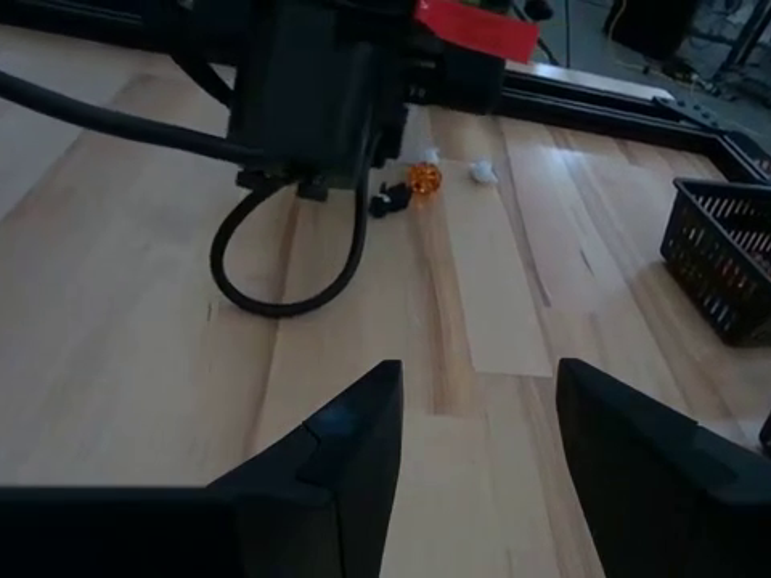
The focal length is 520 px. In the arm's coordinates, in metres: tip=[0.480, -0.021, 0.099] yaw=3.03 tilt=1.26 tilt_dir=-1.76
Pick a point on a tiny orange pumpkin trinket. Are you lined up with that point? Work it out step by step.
Tiny orange pumpkin trinket: pixel (426, 175)
Going straight down, the gripper lands: below the image
Gap right in the image: about 0.005 m
Gap up in the image: about 0.248 m
Image right, in the arm's axes = (cos(yaw), sin(yaw)) = (cos(3.03), sin(3.03)) = (-0.994, 0.111)
Image up, in the arm's axes = (-sin(yaw), cos(yaw)) = (-0.111, -0.994)
Move = gap right * image right + gap up * image up = 0.005 * (-0.994, 0.111) + 0.248 * (-0.111, -0.994) = (-0.032, -0.246) m
Target = tip + move = (0.480, -0.021) + (-0.032, -0.246) = (0.448, -0.267) m
Length of the move = sqrt((-0.032)^2 + (-0.246)^2) = 0.248 m
Lined up (within 0.02 m)? 0.248 >= 0.02, so no
